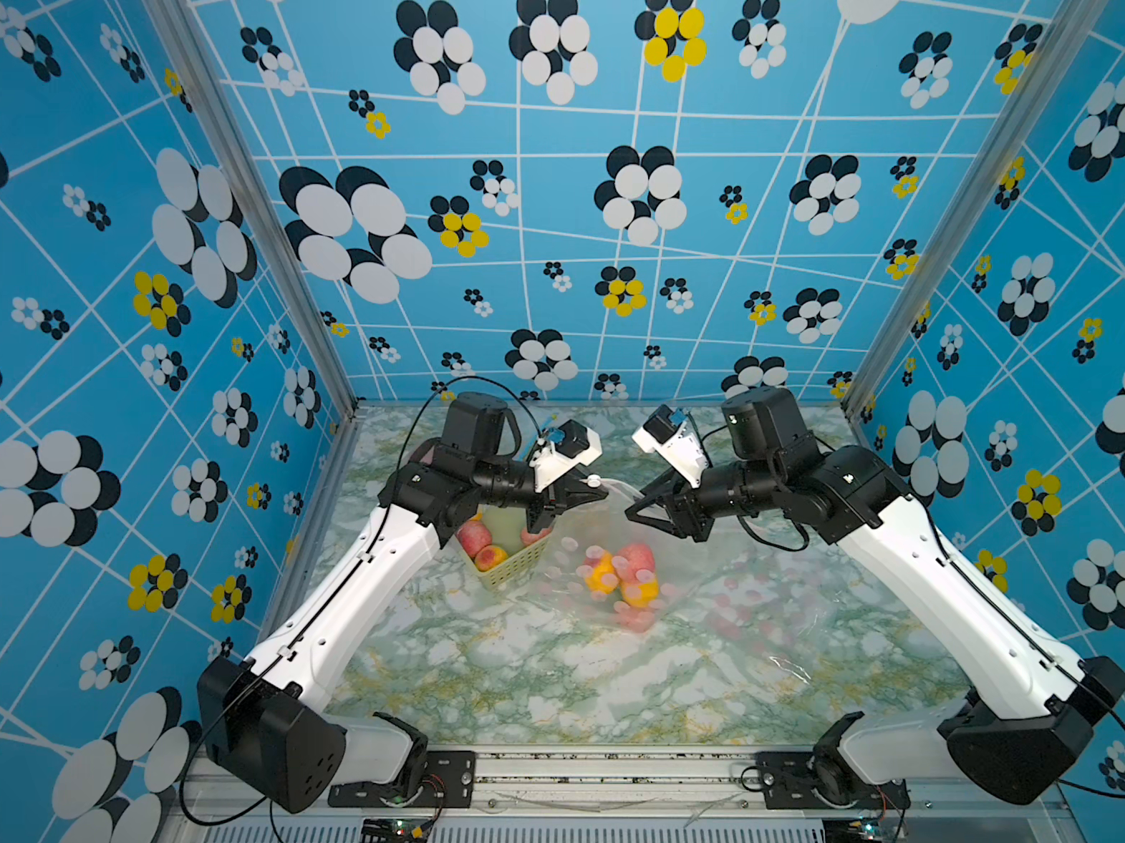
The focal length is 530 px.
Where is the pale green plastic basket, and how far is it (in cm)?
(507, 526), 100.2 cm
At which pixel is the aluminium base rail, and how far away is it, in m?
(529, 804), 0.739 m
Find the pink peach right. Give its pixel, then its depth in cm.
(637, 556), 77.9 cm
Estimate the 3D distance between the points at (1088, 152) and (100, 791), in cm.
149.1
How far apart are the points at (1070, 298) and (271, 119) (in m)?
1.196
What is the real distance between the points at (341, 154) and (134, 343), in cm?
43.3
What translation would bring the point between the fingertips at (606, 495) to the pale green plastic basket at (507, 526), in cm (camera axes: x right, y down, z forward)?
-16.4, 8.6, 32.4
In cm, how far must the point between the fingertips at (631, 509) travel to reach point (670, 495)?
9.1
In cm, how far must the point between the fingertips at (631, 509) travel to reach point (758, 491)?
16.9
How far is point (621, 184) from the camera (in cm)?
89.3
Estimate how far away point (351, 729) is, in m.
0.545
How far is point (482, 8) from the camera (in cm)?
71.4
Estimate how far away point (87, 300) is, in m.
0.598
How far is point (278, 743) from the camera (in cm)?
38.2
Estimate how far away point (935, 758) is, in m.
0.510
